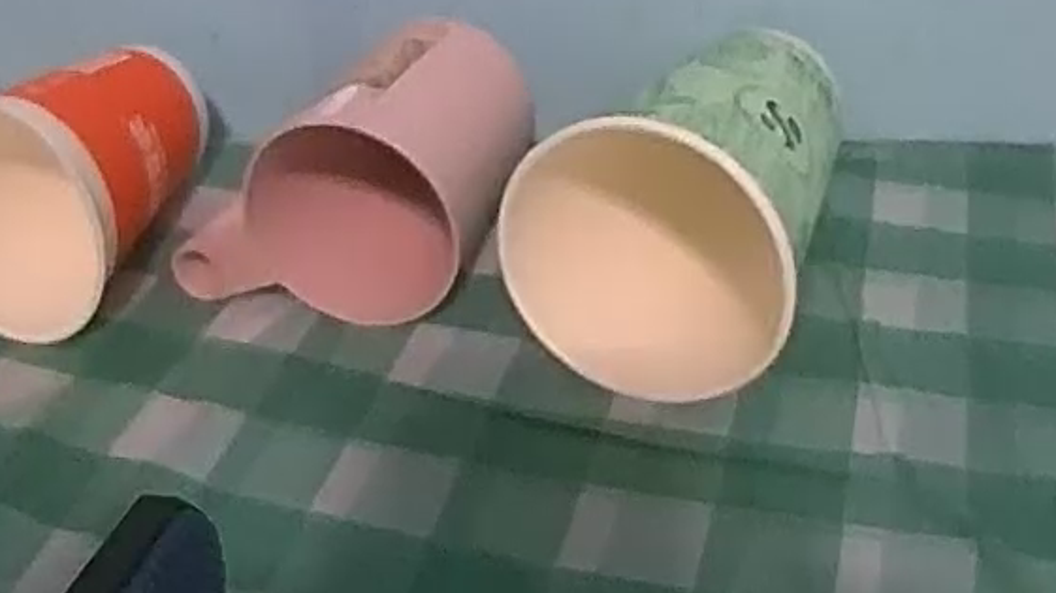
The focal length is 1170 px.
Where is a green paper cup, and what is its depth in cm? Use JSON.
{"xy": [657, 226], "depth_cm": 34.9}
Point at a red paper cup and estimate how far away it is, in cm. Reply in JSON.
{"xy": [40, 142], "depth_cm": 35.4}
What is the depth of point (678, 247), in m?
0.35
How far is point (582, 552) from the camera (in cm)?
28.9
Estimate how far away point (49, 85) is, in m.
0.36
